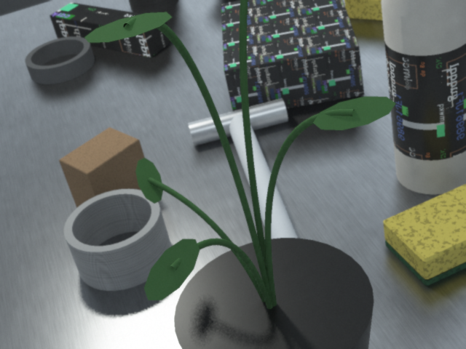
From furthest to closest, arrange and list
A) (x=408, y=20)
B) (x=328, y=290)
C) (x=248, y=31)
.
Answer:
(x=248, y=31), (x=408, y=20), (x=328, y=290)

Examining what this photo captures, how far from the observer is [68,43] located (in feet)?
3.872

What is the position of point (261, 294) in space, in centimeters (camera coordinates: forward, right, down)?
(53.5, 1.8, 7.9)

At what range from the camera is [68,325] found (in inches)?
28.67

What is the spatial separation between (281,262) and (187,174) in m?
0.337

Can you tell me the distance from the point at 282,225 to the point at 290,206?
2.54 inches

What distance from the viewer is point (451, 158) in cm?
75.7

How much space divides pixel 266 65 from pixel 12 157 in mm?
324

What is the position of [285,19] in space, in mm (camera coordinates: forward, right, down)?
(1004, 64, -190)

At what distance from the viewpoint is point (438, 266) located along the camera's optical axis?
0.678m

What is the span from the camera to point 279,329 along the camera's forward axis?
51.5 centimetres

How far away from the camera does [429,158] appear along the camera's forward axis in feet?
2.485

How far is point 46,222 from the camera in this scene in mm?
861

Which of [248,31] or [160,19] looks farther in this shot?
[248,31]

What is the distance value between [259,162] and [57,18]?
20.62 inches

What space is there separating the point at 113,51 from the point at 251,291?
698mm

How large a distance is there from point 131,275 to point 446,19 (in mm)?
354

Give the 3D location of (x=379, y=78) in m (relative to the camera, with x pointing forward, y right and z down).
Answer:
(0.973, 0.174, -0.114)

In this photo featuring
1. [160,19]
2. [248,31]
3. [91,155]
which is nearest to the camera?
[160,19]

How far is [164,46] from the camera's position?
114.9cm

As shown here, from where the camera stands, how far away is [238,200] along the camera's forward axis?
83.1cm

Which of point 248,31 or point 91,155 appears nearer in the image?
point 91,155
